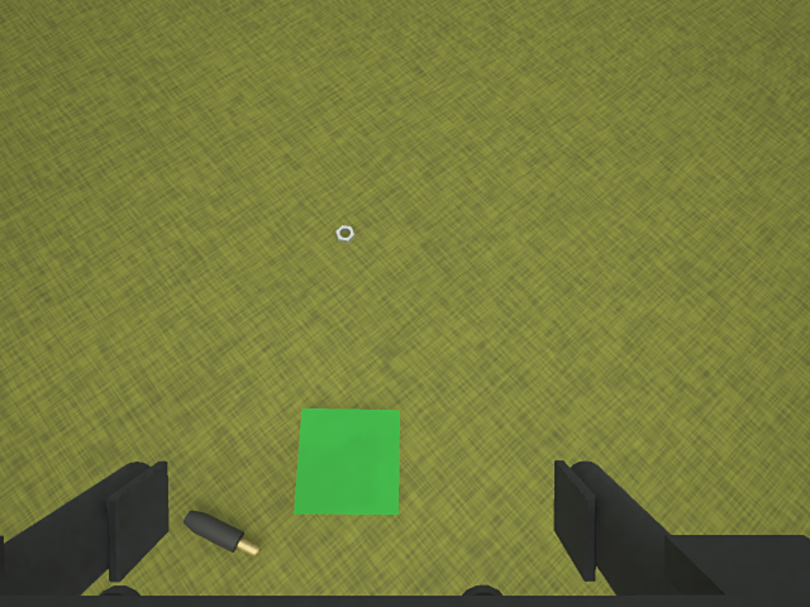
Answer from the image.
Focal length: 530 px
How far are the fingers' ends from the plug at <219, 533>? No need to be exact.
Approximately 7 inches.
End effector frame, image vertical: up or down toward the nut at <344, 230>?
Up.
In the gripper frame, what is the left/right and up/down move toward point <196, 587>? No need to be exact.
Left 4 inches / down 4 inches.
Should the end effector go left or right so it's aligned with the nut at <344, 230>?
Left.
What's the along-axis gap between the gripper tips and the tile at <348, 462>? No need to be exact.
Approximately 6 inches.
What is the projected distance from the fingertips to the nut at <344, 230> along the approach direction? No need to be exact.
Approximately 8 inches.
